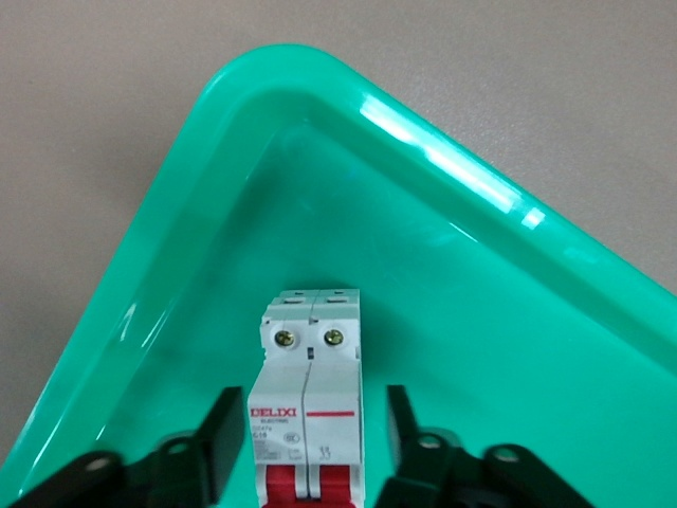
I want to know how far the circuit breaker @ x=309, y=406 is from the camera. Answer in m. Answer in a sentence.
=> The picture puts the circuit breaker @ x=309, y=406 at a depth of 0.132 m.
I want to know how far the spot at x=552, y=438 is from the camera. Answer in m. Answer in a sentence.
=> The picture puts the spot at x=552, y=438 at a depth of 0.195 m.
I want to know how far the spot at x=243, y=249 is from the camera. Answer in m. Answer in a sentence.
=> The picture puts the spot at x=243, y=249 at a depth of 0.181 m.
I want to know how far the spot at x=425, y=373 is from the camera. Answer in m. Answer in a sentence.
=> The picture puts the spot at x=425, y=373 at a depth of 0.190 m.
